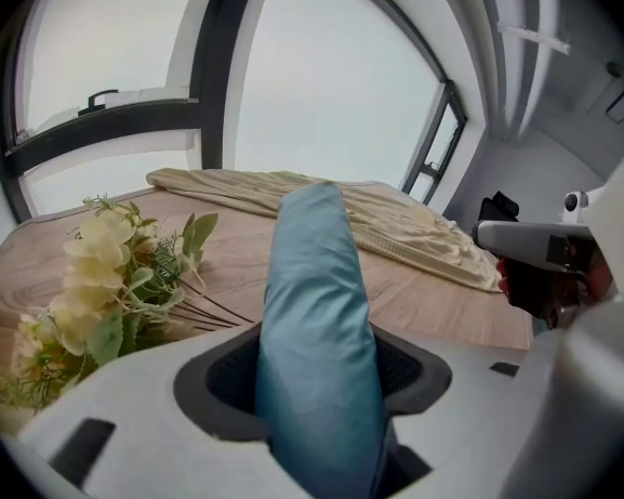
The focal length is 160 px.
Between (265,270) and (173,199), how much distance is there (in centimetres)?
23.4

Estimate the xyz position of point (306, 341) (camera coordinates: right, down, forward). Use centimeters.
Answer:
(-0.3, 4.7, 7.8)

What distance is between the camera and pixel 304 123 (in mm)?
660

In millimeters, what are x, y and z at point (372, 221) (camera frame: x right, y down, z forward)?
(116, -54, 299)

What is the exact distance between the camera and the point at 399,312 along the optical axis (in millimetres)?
170

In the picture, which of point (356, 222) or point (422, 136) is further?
point (422, 136)

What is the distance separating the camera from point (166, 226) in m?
0.183

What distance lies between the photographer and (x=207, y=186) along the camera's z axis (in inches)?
10.59

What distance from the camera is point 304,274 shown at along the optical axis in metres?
0.099

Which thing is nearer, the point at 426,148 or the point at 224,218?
the point at 224,218

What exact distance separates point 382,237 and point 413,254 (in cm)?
6.3

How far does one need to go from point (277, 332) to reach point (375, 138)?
1.262m

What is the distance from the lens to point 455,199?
1857mm

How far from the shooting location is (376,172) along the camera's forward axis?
3.886ft

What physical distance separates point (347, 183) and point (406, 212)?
0.691 ft

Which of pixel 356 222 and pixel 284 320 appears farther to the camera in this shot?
pixel 356 222

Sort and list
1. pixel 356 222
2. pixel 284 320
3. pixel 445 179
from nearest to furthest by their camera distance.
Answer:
pixel 284 320, pixel 356 222, pixel 445 179

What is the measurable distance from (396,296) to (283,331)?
16.1cm

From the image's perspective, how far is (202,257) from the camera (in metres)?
0.164

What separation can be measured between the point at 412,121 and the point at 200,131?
149.0cm

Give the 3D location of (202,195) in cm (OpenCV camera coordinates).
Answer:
(-19.5, -9.5, 25.2)

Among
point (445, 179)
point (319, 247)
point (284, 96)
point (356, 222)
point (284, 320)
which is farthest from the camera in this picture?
point (445, 179)

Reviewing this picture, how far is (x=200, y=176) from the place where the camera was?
0.282m
